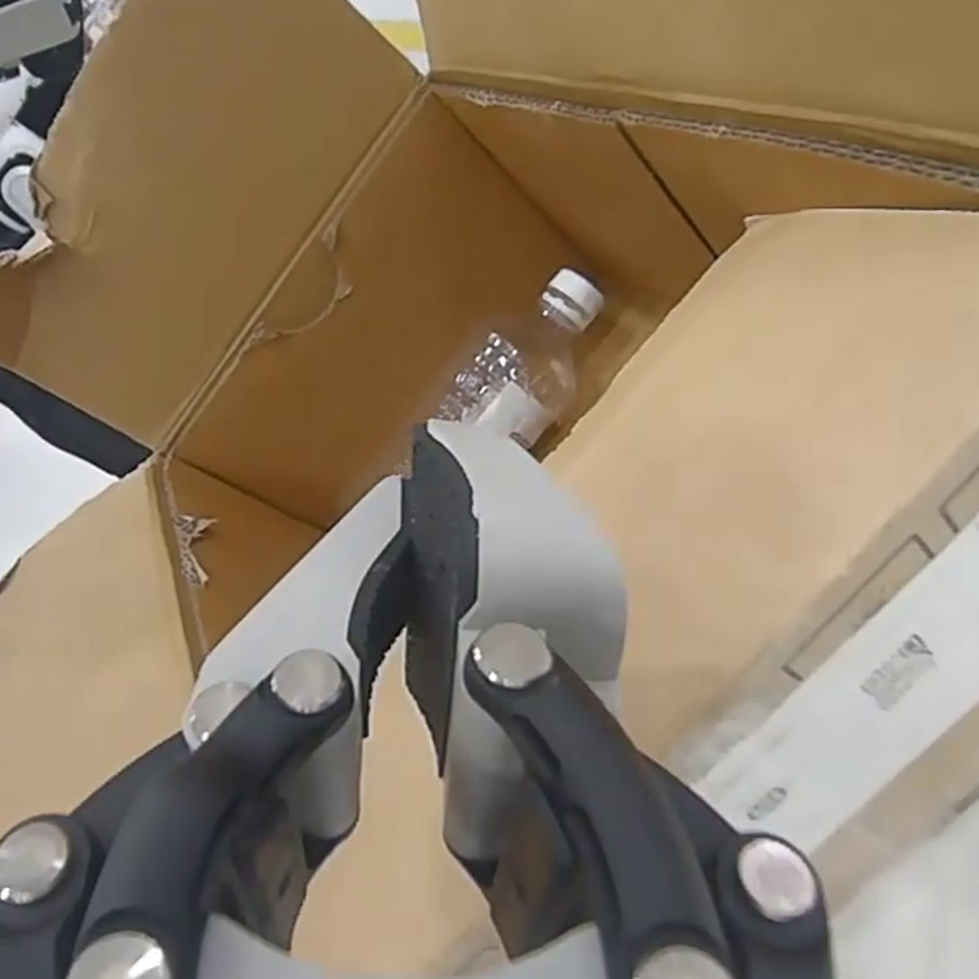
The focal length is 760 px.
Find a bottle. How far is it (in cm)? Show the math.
Position in the image: (515, 382)
Opposite edges: (485, 332), (576, 386)
Size in the image = √((576 − 485)² + (386 − 332)²) = 106 px
True size ≈ 5.9 cm
Depth = focal length × true size ÷ size in the image = 760 × 5.9 ÷ 106 = 42.3 cm
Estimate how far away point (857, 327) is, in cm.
15.5
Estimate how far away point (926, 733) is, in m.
0.174
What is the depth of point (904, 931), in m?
0.216
